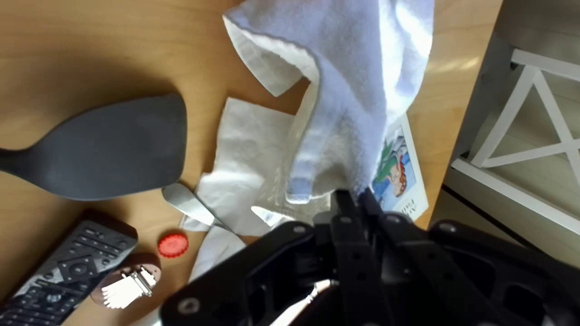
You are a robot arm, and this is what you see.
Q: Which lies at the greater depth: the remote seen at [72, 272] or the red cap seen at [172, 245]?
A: The farther one is the red cap.
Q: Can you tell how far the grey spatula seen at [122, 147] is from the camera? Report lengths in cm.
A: Roughly 27.3 cm.
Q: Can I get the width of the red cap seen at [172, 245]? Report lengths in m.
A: 0.033 m
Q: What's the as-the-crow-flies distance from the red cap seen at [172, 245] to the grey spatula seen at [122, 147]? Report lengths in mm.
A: The distance is about 139 mm.
